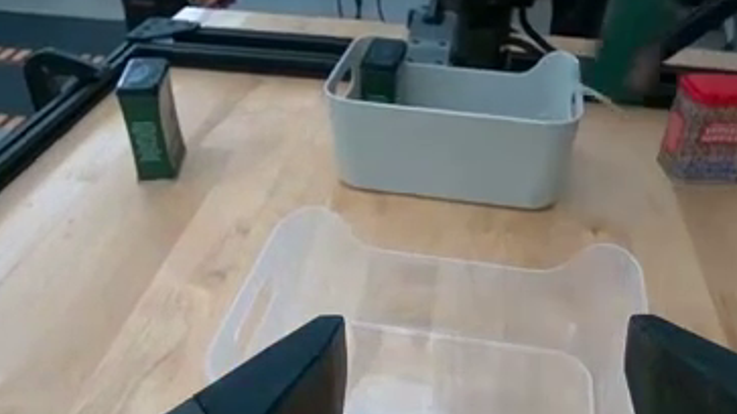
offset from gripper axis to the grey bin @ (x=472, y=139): 25 millimeters right, then 40 millimeters down
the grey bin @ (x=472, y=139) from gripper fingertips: 385 millimeters
